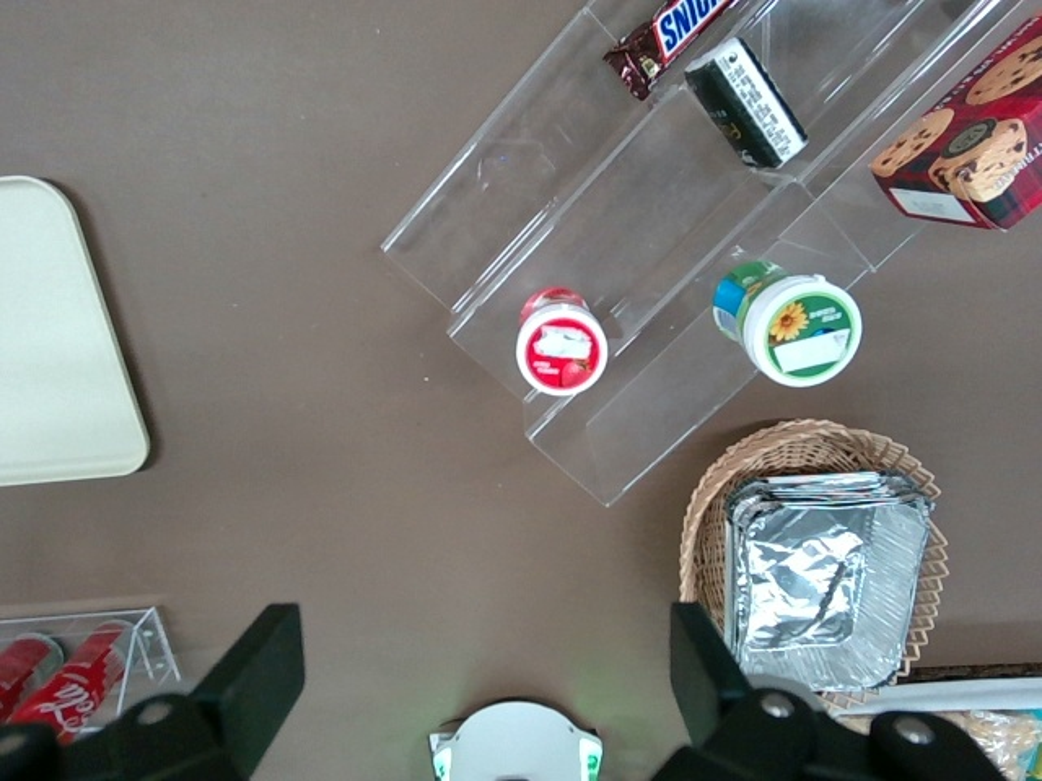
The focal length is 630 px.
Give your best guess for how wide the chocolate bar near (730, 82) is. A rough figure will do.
38 mm
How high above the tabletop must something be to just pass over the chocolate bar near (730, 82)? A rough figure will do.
146 mm
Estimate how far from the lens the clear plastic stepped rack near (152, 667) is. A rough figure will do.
649 mm
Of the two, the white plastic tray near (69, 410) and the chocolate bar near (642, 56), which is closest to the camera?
the chocolate bar
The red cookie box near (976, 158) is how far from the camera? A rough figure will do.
284 mm
